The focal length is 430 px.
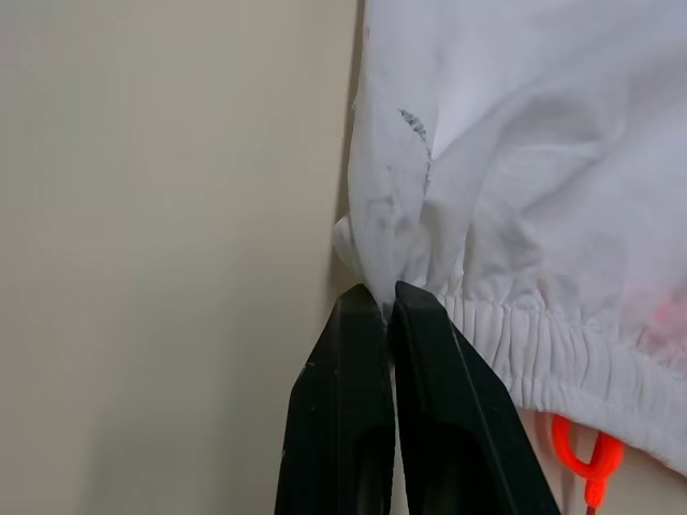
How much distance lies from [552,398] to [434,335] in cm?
4.9

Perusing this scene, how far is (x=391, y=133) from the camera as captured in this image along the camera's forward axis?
89 mm

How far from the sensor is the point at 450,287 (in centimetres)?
10.3

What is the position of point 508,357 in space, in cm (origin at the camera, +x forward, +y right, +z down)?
(10.0, 4.0, 2.4)

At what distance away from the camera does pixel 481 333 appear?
102 mm

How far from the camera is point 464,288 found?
104mm

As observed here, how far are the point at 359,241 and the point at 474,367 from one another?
0.04 meters

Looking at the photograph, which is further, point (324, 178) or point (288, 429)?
point (324, 178)

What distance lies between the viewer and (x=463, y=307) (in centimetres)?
10.4

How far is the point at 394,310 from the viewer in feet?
0.26

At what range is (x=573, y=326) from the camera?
10.8 centimetres

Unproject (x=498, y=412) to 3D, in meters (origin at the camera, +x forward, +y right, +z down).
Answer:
(0.061, 0.023, 0.022)

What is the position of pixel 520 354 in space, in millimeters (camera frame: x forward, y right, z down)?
(101, 44, 23)

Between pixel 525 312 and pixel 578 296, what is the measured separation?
1.5 cm

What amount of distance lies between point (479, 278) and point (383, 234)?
0.108 ft

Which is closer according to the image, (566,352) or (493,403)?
(493,403)

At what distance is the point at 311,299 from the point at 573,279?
67 millimetres

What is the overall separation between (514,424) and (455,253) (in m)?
0.05

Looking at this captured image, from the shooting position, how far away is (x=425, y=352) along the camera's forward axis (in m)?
0.07

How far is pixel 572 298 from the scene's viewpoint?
0.11 m

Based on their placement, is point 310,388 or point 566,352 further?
point 566,352
